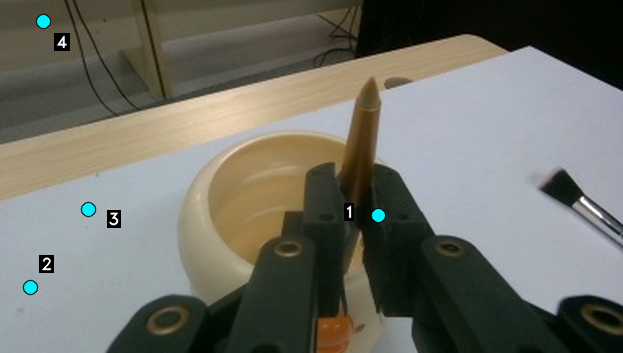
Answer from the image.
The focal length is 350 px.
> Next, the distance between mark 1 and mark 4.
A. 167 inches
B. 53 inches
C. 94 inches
B. 53 inches
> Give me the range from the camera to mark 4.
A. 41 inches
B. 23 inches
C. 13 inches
A. 41 inches
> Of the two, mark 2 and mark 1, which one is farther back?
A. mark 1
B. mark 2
B. mark 2
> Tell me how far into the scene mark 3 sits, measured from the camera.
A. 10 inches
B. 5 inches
A. 10 inches
